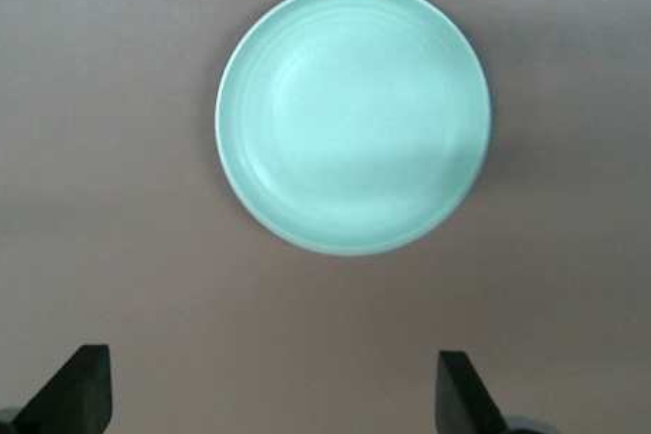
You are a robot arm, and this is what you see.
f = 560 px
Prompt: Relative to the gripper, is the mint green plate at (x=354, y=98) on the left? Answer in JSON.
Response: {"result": false}

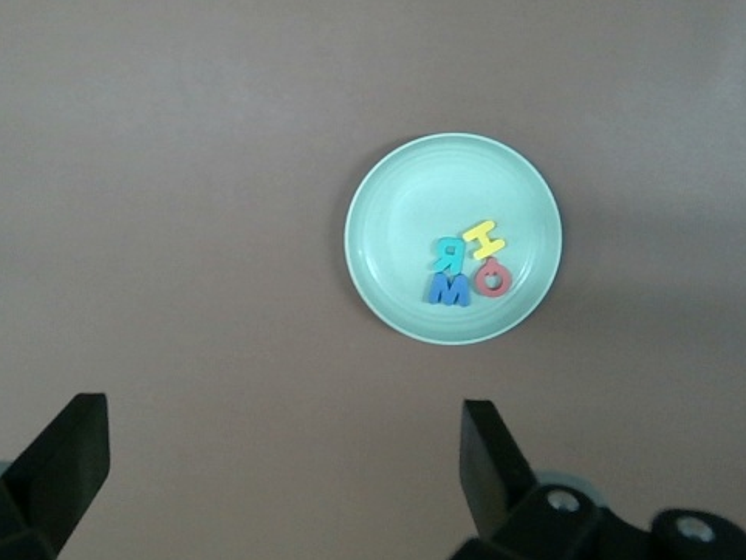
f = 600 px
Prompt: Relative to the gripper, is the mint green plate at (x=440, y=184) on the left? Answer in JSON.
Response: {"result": false}

